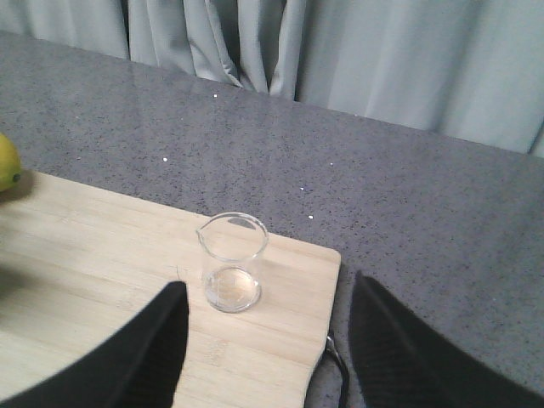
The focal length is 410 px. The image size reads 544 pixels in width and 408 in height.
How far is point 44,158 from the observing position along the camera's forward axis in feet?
1.520

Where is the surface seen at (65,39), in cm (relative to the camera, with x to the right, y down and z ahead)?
(-36.1, -26.6, 72.1)

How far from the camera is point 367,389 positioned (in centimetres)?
10.1

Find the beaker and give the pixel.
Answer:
[232,263]

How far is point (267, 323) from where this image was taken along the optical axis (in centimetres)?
30.7

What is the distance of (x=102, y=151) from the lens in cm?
48.5

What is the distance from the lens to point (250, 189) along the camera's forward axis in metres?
0.459

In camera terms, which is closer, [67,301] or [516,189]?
[67,301]

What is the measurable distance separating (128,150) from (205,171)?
0.097 metres

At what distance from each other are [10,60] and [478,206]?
2.290ft

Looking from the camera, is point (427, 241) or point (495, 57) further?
point (495, 57)

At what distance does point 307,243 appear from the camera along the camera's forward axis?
0.376 metres

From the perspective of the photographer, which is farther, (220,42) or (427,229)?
(220,42)

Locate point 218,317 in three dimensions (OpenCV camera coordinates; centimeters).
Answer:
(-4.2, 9.0, 30.7)

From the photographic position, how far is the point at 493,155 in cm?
57.7

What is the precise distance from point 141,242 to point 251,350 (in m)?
0.136

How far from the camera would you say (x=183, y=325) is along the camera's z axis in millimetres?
101

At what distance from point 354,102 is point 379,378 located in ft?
1.914
